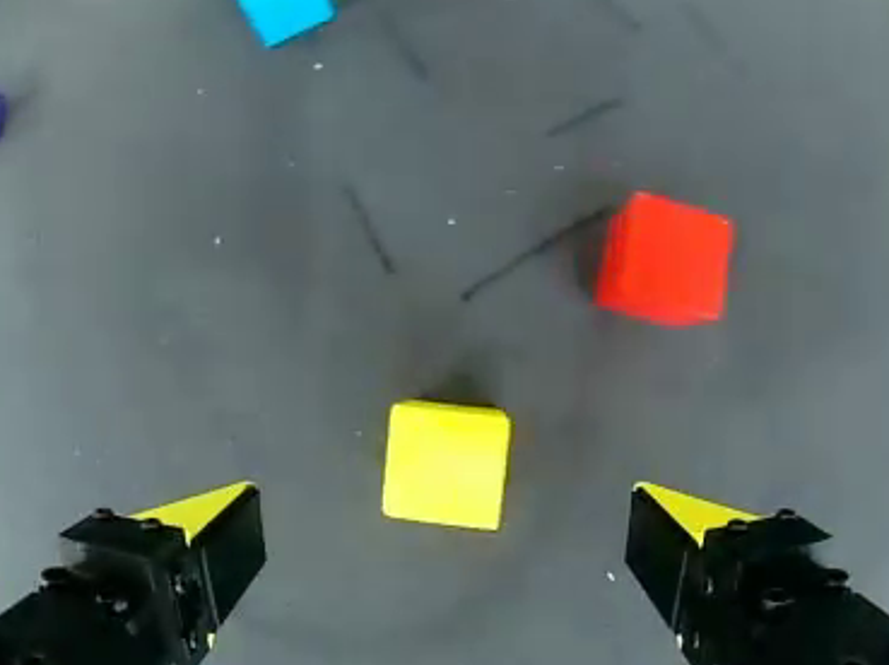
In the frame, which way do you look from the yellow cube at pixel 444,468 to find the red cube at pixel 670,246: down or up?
Up.
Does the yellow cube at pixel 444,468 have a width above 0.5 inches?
Yes.
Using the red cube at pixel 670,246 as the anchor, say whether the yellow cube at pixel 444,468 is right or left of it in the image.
Left.
